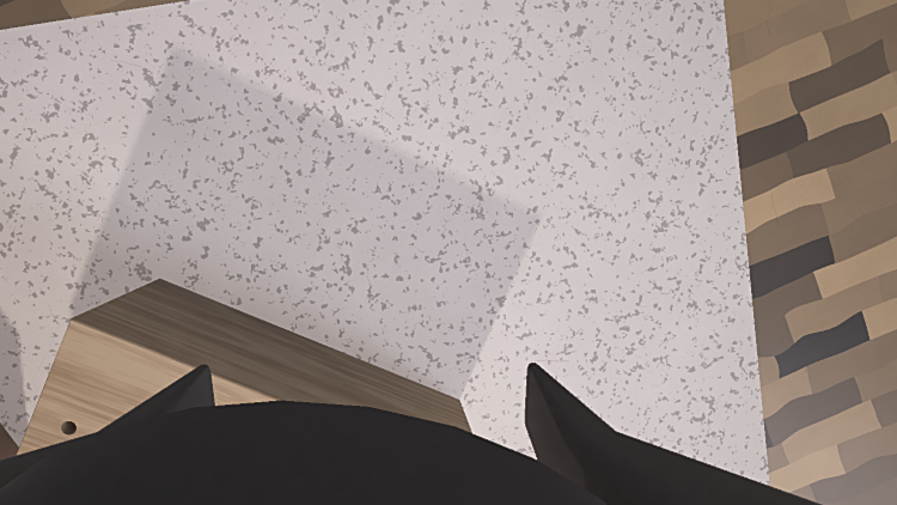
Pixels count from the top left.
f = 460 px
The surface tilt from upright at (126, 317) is 0°.
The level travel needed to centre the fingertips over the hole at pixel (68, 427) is 12.8 centimetres.
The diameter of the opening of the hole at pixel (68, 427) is 0.6 centimetres.
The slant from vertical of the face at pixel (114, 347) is 90°.
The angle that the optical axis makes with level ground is 77°.
